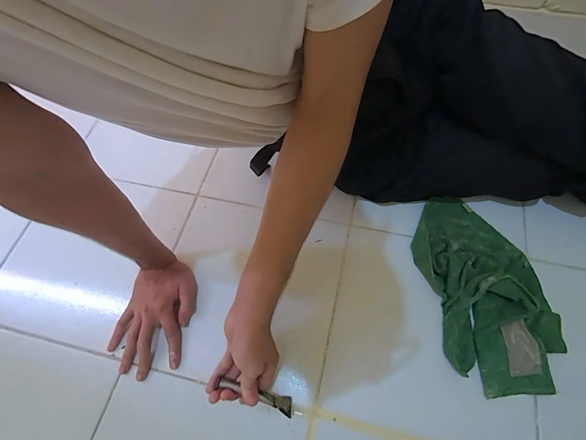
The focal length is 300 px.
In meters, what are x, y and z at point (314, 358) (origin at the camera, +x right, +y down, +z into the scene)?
(0.033, 0.208, 0.447)

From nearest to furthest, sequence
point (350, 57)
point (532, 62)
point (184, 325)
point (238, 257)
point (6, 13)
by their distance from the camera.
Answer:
1. point (6, 13)
2. point (350, 57)
3. point (532, 62)
4. point (184, 325)
5. point (238, 257)

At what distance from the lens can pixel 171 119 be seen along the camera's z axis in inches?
11.41

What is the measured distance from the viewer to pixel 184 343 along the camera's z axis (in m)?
0.475

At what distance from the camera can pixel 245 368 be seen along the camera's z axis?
14.54 inches

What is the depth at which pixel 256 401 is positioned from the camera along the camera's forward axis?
1.291 feet

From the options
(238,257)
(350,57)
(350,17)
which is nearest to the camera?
(350,17)

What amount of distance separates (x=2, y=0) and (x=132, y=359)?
0.462 metres

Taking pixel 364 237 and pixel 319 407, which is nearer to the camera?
pixel 319 407

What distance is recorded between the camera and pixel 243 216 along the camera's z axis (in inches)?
22.17

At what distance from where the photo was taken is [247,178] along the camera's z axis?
58.1 centimetres

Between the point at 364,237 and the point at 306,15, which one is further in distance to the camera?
the point at 364,237

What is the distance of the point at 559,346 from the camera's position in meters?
0.395

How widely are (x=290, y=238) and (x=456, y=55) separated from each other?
1.074ft

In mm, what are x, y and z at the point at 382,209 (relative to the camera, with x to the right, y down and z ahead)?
(163, -19, 531)

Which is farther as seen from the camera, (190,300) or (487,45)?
(190,300)

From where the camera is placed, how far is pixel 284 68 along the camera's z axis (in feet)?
0.899

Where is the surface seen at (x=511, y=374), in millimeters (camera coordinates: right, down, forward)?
(302, 213, 390)

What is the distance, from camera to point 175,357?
0.464m

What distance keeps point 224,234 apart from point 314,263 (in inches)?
6.89

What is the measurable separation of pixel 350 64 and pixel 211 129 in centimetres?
16.2

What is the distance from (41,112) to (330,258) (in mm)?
398

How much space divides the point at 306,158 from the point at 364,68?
0.105 meters
